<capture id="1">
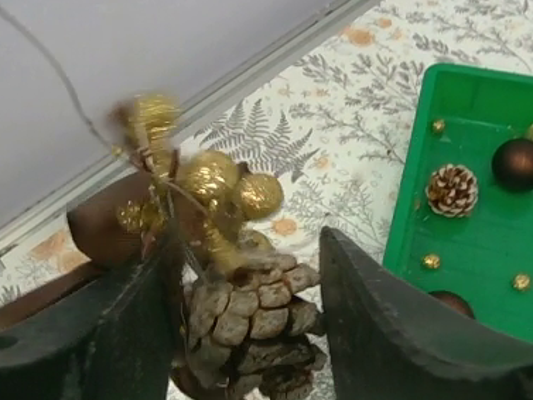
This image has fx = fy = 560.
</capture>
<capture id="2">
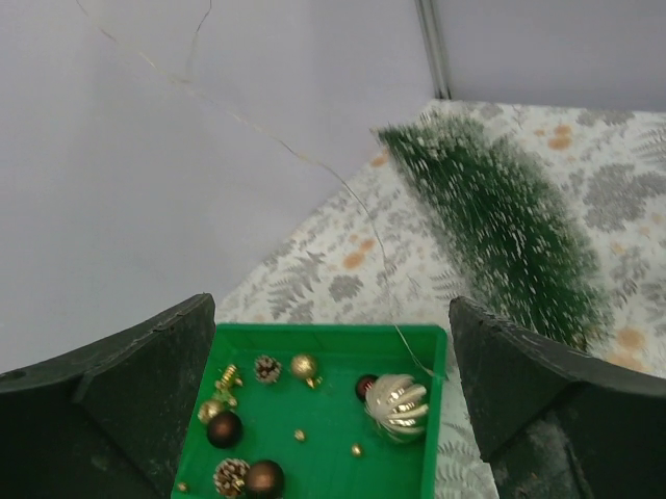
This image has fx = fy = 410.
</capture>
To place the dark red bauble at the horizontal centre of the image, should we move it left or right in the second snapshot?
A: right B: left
A
